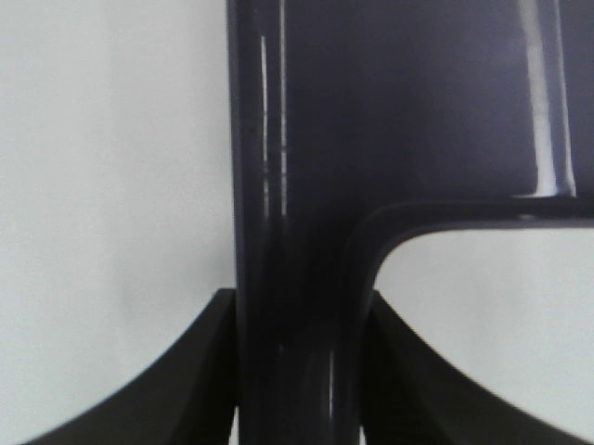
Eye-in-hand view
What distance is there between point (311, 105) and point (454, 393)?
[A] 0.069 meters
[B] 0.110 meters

[A]

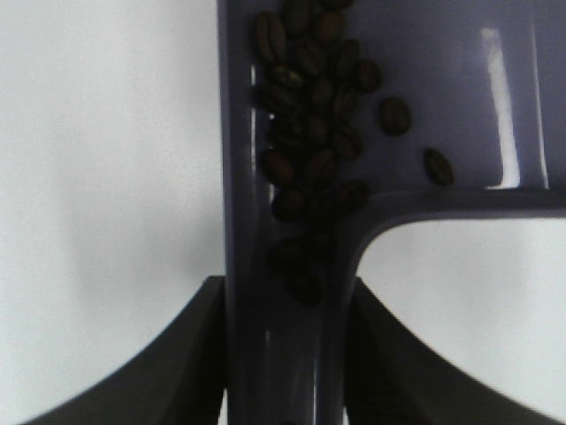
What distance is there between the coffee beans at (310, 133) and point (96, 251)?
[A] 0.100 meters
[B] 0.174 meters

[A]

